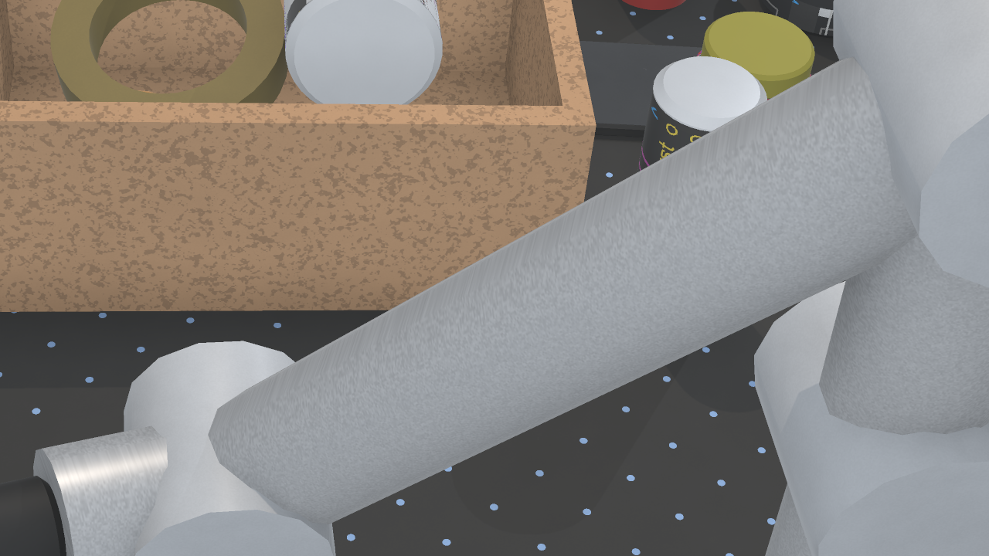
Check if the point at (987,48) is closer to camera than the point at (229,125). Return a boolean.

true

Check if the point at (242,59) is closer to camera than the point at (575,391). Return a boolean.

false

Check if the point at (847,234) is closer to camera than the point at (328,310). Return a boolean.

true

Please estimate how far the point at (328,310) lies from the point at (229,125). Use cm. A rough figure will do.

about 13cm

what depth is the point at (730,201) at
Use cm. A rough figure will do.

about 57cm

